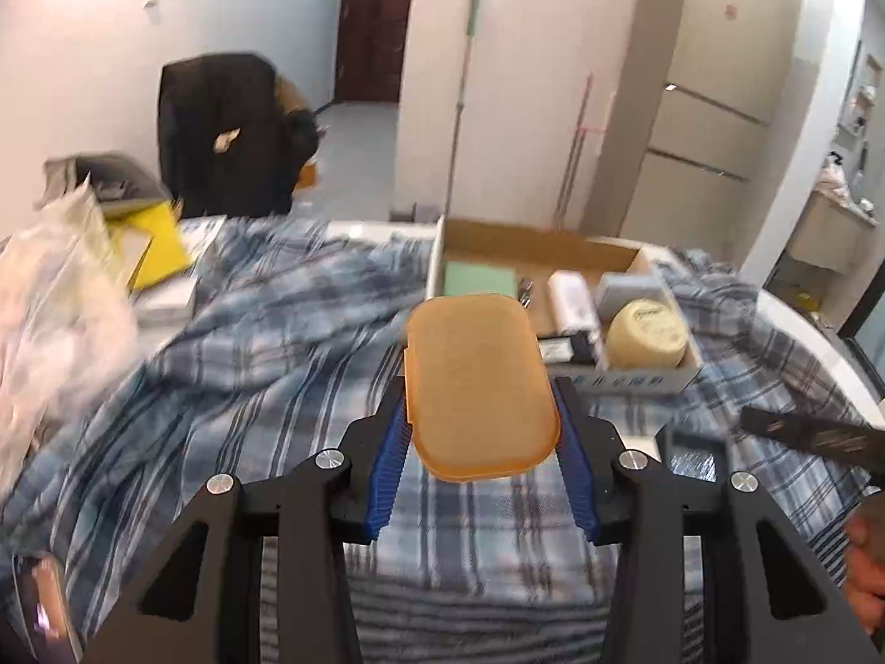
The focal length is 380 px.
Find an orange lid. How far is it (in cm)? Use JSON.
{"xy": [477, 389], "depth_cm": 10.5}
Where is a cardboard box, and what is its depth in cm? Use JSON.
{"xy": [631, 381], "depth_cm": 29.3}
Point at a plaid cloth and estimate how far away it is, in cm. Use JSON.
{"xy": [231, 365], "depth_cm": 23.9}
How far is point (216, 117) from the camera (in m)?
1.025
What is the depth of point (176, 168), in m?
1.027
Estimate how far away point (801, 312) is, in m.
1.903
